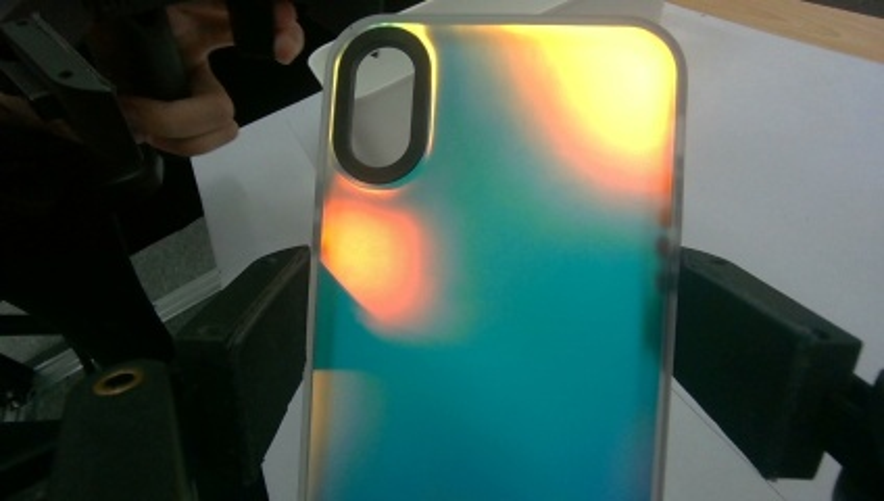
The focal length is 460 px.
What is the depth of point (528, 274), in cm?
8.0
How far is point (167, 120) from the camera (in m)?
0.218
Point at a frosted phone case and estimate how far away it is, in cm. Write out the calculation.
Position in the image: (499, 243)
Opposite edges: (316, 252), (672, 270)
Size in pixels = sqrt((672 - 316)^2 + (270 - 252)^2) = 356 px
Real size: about 6.3 cm
Depth = focal length * real size / size in pixels = 460 * 6.3 / 356 = 8.1 cm
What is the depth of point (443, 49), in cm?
8.3
